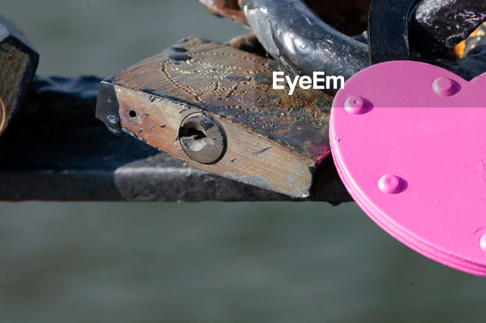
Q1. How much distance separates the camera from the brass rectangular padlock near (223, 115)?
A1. 30.7cm.

